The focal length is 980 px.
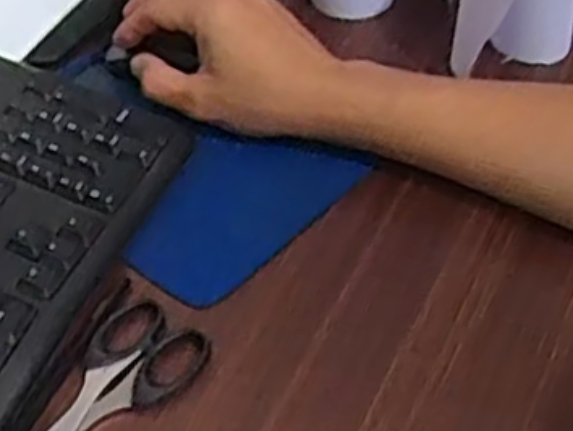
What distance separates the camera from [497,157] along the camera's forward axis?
538 mm

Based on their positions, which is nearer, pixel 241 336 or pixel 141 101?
pixel 241 336

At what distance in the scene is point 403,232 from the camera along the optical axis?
20.96 inches

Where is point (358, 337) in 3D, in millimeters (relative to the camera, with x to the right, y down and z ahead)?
(37, 62, 495)

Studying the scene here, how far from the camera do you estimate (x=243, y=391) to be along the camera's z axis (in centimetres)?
47.6

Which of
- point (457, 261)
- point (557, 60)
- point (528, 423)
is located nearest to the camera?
point (528, 423)

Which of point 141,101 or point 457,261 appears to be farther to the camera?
point 141,101

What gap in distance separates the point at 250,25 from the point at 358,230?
0.435 feet

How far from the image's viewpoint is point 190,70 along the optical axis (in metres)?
0.602

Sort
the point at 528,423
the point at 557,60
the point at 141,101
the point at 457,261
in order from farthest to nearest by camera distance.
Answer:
the point at 557,60
the point at 141,101
the point at 457,261
the point at 528,423

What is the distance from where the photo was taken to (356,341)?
19.46 inches

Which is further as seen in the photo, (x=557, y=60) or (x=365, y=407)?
(x=557, y=60)

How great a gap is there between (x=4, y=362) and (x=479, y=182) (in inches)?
10.77

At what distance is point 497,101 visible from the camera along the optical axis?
538mm

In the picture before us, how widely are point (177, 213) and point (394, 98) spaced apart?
0.457ft

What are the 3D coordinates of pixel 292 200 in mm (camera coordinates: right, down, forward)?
(3, -9, 564)

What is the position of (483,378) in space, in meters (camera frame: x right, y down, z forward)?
(0.098, 0.081, 0.483)

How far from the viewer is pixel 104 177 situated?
55.0 centimetres

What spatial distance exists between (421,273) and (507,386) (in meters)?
0.074

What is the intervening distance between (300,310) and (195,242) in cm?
7.3

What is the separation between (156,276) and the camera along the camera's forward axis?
525 millimetres

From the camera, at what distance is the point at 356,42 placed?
2.216ft

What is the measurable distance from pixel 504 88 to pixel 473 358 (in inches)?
6.11
